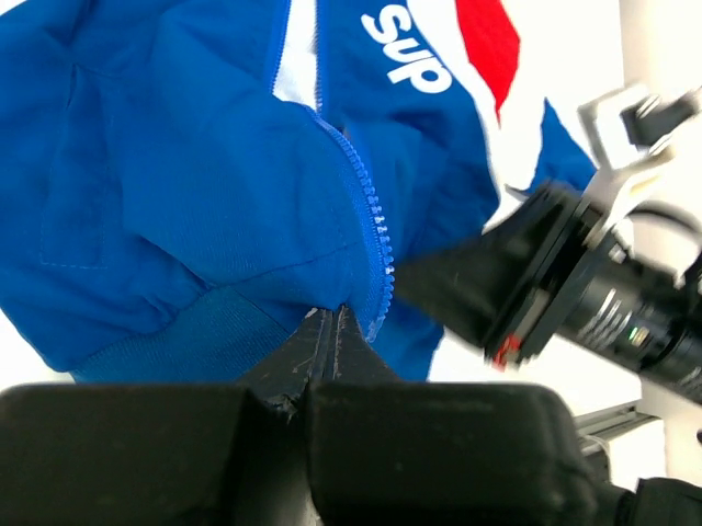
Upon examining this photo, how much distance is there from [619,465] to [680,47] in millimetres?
643

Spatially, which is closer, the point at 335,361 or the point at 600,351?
the point at 335,361

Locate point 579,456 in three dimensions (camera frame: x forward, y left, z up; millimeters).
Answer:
(31, -17, -14)

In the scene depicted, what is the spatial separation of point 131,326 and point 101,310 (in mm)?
15

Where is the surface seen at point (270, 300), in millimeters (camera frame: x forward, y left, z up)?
(156, 29, -12)

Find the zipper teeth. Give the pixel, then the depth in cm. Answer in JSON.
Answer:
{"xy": [381, 237], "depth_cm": 15.3}

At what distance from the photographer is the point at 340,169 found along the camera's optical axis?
0.508 feet

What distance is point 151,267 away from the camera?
21.1cm

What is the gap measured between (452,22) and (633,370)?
0.326 m

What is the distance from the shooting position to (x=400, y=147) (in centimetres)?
32.4

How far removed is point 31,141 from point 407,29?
29.1 cm

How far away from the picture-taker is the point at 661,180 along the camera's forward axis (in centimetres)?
22.2

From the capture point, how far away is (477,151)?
37.0 cm

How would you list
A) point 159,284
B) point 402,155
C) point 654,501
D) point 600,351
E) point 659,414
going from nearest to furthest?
point 159,284 < point 600,351 < point 402,155 < point 654,501 < point 659,414

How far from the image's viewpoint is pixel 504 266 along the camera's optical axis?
0.248 metres

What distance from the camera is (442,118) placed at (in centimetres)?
35.2

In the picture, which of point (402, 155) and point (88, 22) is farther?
point (402, 155)

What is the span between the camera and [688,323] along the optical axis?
221mm
